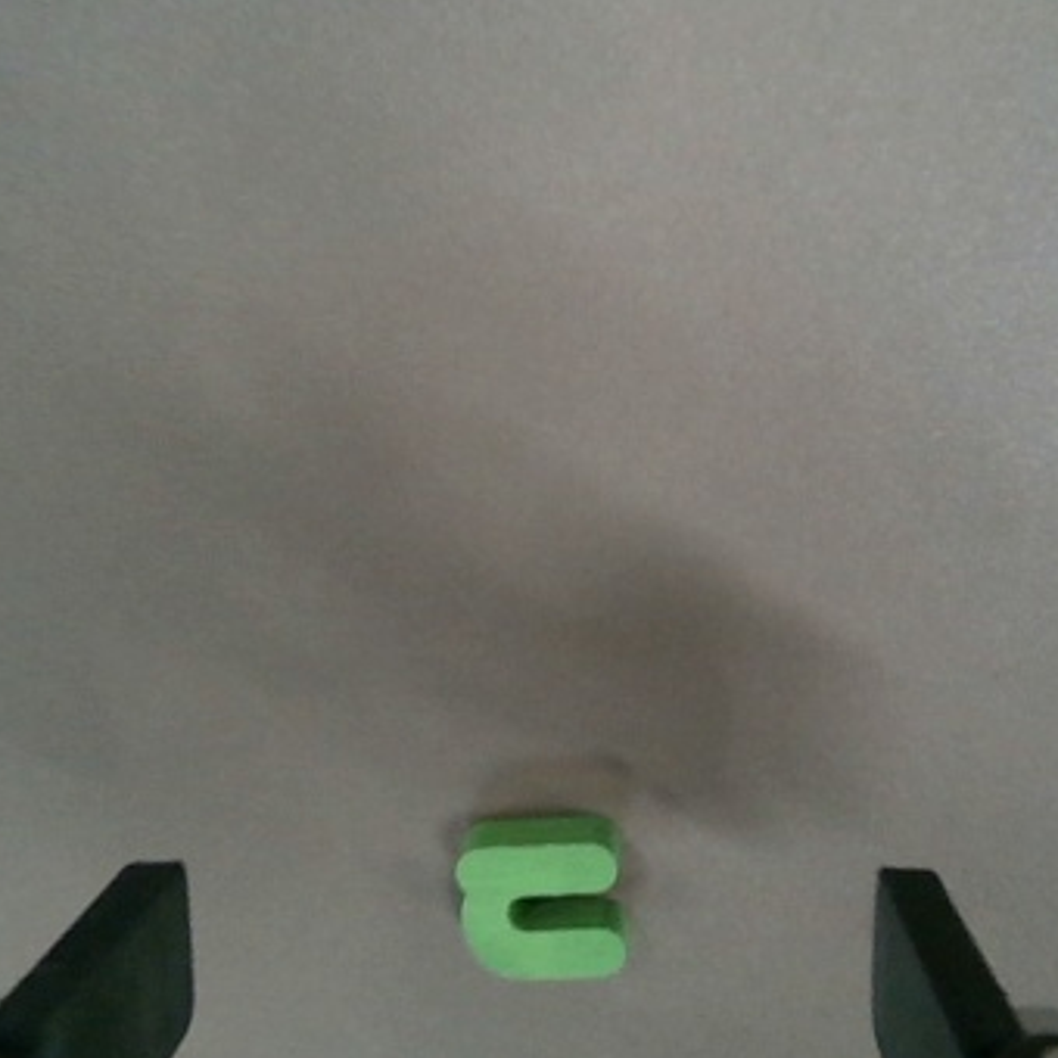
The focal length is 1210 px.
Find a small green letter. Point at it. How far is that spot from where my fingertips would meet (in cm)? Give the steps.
Where the fingertips would meet: pixel (531, 939), depth ≈ 16.4 cm
Small green letter: pixel (539, 919), depth ≈ 18.3 cm
Forward = object depth − fingertip depth = 18.3 − 16.4 = 1.9 cm
Right of the fingertips ≈ 0.0 cm
Down from the fingertips ≈ 0.4 cm
Distance = √(forward² + right² + down²) = √(1.9² + 0.0² + 0.4²) = 1.9 cm
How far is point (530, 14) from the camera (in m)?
0.155
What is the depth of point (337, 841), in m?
0.187
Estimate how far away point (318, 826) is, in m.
0.186
